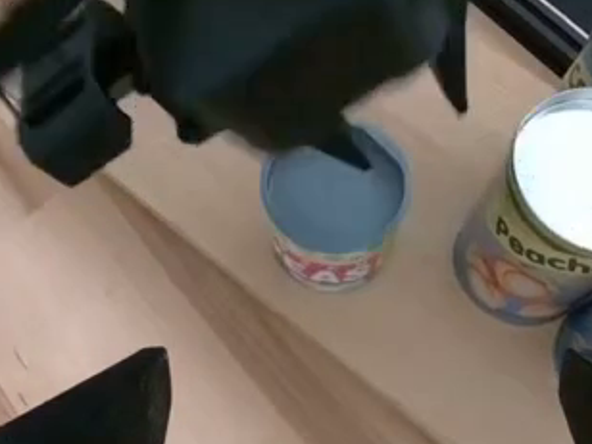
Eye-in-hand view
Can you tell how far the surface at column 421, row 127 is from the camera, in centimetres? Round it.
35 centimetres

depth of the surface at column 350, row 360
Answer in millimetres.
298 millimetres

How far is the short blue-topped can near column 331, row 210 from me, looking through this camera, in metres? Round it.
0.27 metres

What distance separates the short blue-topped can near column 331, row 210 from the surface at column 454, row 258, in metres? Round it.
0.08 metres

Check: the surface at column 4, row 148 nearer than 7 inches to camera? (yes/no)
no

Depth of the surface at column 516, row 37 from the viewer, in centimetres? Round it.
42 centimetres

